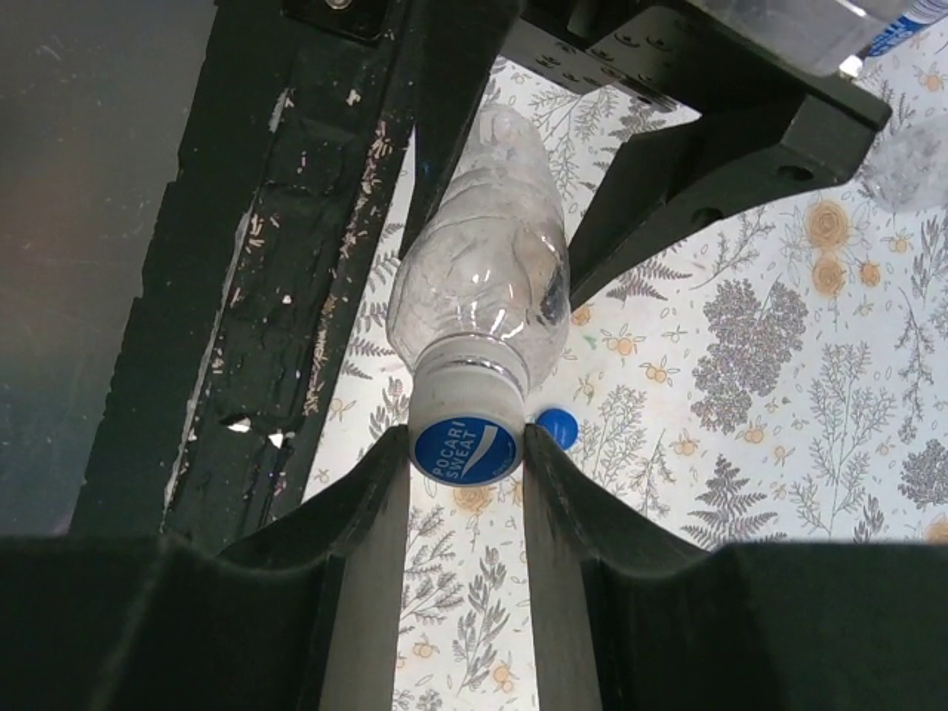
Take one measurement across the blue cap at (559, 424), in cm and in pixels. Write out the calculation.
Real size ~ 3.1 cm
Opposite edges: (545, 410), (575, 440)
Size in pixels = sqrt((575 - 545)**2 + (440 - 410)**2) = 42 px
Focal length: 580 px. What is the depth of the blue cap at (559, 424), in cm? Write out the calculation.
Distance from the camera = focal length * real size / size in pixels = 580 * 3.1 / 42 = 42.8 cm
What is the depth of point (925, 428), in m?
0.483
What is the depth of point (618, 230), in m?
0.184
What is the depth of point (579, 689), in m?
0.070
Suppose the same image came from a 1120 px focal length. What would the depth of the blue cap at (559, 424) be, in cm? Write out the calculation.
Distance from the camera = focal length * real size / size in pixels = 1120 * 3.1 / 42 = 82.7 cm
